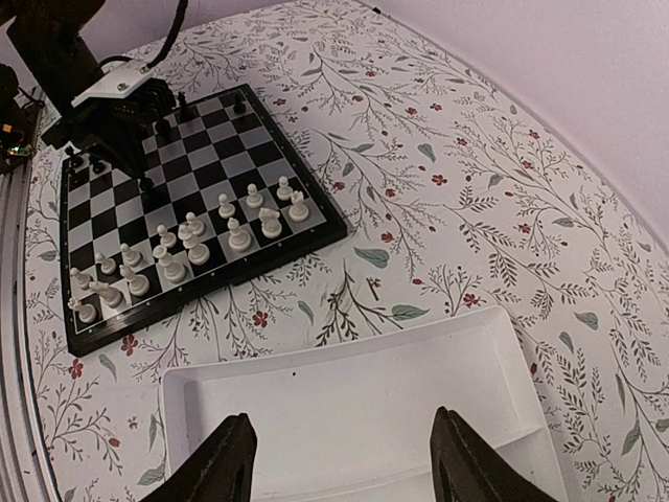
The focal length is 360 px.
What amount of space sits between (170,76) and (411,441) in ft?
1.969

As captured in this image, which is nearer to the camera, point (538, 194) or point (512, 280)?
point (512, 280)

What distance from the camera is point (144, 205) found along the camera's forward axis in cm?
32.9

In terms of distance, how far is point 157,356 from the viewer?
0.265m

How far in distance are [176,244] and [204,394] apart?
0.451 ft

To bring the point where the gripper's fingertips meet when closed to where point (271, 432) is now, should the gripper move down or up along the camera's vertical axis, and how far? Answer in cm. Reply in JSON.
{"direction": "down", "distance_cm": 8.3}

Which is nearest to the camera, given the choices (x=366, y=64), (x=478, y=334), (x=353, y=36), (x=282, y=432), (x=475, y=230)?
(x=282, y=432)

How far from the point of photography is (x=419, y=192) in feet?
1.189

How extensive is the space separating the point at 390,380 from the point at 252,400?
10.6 cm

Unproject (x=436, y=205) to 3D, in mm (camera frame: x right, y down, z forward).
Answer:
(103, -44, 354)

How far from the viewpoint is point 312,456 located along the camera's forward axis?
0.227m

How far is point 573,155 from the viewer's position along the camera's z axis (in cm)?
41.2

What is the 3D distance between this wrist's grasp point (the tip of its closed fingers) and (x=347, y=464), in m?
0.166

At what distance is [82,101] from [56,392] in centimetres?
25.7

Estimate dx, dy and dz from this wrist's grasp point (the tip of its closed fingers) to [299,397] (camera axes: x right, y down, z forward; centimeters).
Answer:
(-2.9, 6.0, 15.8)

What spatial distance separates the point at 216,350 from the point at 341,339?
0.102 meters

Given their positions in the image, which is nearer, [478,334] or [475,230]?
[478,334]

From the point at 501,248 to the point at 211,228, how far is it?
278mm

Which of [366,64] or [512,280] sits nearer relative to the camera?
[512,280]

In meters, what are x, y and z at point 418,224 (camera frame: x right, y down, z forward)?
(0.080, -0.024, 0.341)

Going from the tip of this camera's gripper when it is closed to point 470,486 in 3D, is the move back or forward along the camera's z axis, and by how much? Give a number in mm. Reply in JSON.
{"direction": "back", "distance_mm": 28}

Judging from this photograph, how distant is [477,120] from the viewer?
43.7 centimetres

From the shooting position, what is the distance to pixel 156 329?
0.911 feet

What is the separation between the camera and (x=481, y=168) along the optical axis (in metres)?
0.386

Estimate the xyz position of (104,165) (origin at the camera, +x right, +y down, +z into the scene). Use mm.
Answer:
(-283, -101, 363)

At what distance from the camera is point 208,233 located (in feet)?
1.020

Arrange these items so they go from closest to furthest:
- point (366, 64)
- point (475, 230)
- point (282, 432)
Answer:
point (282, 432) < point (475, 230) < point (366, 64)
